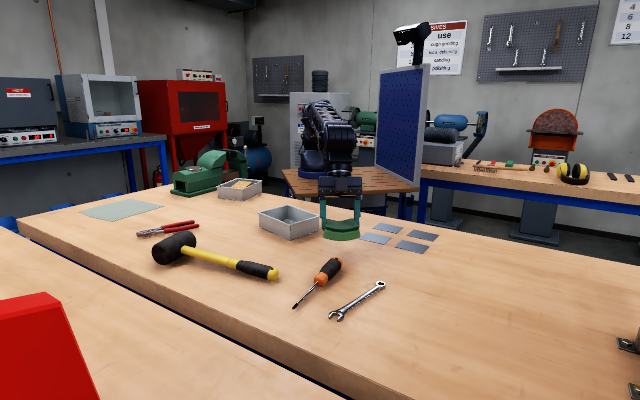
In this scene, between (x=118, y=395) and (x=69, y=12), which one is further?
(x=69, y=12)

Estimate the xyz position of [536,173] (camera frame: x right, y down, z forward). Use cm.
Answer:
(117.5, -14.4, 194.8)

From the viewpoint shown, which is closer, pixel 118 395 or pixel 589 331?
pixel 118 395

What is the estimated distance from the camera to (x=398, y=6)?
3.938 meters

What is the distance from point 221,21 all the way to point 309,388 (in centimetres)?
517.8

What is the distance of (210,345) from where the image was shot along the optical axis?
591 mm

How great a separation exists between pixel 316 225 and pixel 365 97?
361.3 centimetres

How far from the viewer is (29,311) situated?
0.347m

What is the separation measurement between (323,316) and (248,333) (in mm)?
140

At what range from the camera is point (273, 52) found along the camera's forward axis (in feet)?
16.244

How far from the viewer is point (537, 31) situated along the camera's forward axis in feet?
10.880

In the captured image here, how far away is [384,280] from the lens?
31.70 inches

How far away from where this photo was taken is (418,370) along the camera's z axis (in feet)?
1.780

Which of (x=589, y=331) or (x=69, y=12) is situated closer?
(x=589, y=331)

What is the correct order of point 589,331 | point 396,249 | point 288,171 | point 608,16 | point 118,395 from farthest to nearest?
1. point 608,16
2. point 288,171
3. point 396,249
4. point 589,331
5. point 118,395

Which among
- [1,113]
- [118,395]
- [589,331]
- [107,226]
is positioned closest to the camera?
[118,395]

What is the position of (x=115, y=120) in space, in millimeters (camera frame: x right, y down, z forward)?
(-1843, -717, 3235)

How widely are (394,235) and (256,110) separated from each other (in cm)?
467.2

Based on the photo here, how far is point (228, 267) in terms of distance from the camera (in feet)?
2.812

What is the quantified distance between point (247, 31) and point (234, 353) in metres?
5.320

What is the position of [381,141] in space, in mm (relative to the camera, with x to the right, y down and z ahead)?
(371, -353, 2166)

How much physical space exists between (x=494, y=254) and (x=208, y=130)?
365.2 cm

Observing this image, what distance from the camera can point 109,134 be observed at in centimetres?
321.3
